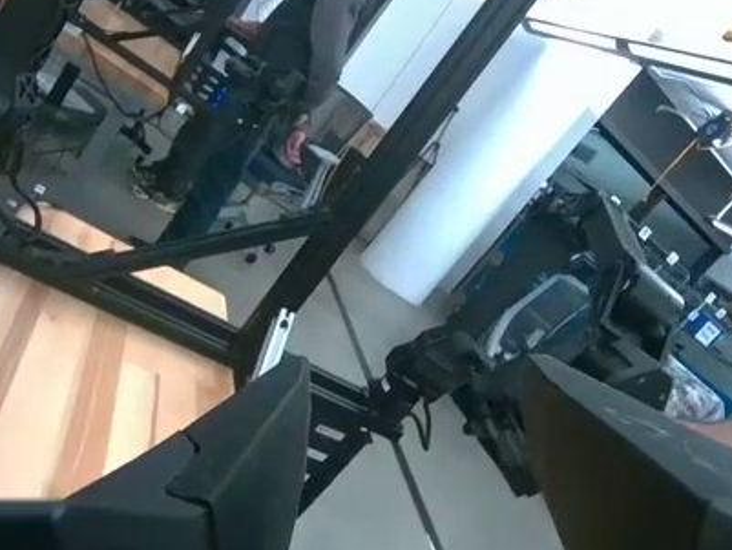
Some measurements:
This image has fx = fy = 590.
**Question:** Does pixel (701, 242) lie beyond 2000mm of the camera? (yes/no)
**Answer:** yes

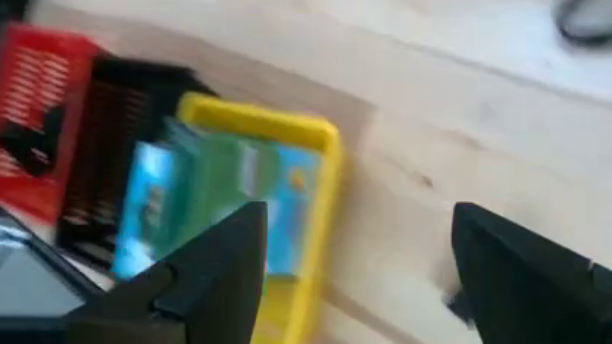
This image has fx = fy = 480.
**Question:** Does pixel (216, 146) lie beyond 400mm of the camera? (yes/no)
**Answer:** no

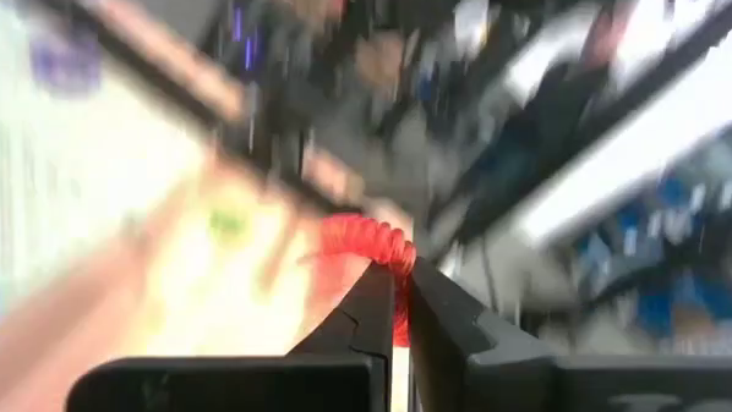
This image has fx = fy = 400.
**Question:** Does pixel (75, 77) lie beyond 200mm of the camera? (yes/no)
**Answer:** yes

